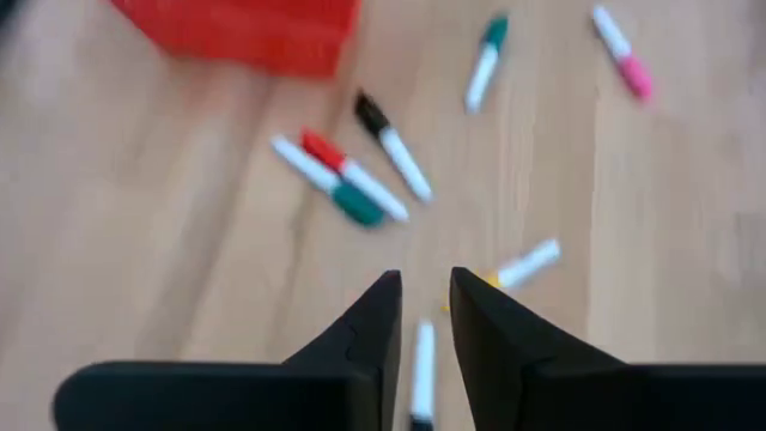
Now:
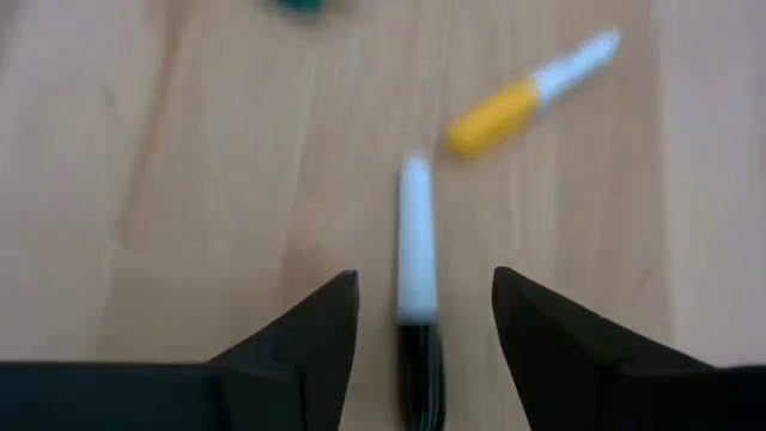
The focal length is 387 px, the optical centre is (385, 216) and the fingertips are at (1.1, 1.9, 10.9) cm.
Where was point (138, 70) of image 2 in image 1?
[280, 265]
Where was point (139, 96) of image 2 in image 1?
[280, 281]
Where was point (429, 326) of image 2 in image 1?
[428, 424]
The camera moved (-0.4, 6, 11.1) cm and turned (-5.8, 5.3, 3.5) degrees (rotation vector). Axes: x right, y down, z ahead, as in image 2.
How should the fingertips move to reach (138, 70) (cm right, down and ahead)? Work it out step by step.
Match in image 1: (280, 265)
Lens distortion: small
Corrected for the turn = (280, 265) rotated by (5.8, -5.3, -3.5) degrees = (244, 234)
Disparity in y = 234 − 70 = 164 px
Pixels from centre = 234 − 216 = 18 px
Depth = (focal length × move down − pixels from centre × move ahead) ÷ disparity = (387 × 6 − 18 × 11.1) ÷ 164 = (2322 − 199.8) ÷ 164 = 2122.2 ÷ 164 = 12.9 cm
Right of the camera = (x − centre x) × depth ÷ focal length = (138 − 385) × 12.9 ÷ 387 = -8.2 cm
Down from the camera = (y − centre y) × depth ÷ focal length = (70 − 216) × 12.9 ÷ 387 = -4.9 cm
Offset = (right, down, depth) − fingertips = (-8.2, -4.9, 12.9) − (1.1, 1.9, 10.9) = (-9.3, -6.8, 2.0) cm
If I closed now, would that point be between the fingertips? no
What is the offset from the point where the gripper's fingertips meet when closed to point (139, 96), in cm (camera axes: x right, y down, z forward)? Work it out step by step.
Match in image 1: (280, 281)
Lens distortion: small
Corrected for the turn = (280, 281) rotated by (5.8, -5.3, -3.5) degrees = (245, 250)
Disparity in y = 250 − 96 = 154 px
Pixels from centre = 250 − 216 = 34 px
Depth = (focal length × move down − pixels from centre × move ahead) ÷ disparity = (387 × 6 − 34 × 11.1) ÷ 154 = (2322 − 377.4) ÷ 154 = 1944.6 ÷ 154 = 12.6 cm
Right of the camera = (x − centre x) × depth ÷ focal length = (139 − 385) × 12.6 ÷ 387 = -8.0 cm
Down from the camera = (y − centre y) × depth ÷ focal length = (96 − 216) × 12.6 ÷ 387 = -3.9 cm
Offset = (right, down, depth) − fingertips = (-8.0, -3.9, 12.6) − (1.1, 1.9, 10.9) = (-9.1, -5.8, 1.7) cm
If I closed now, would that point be between the fingertips? no
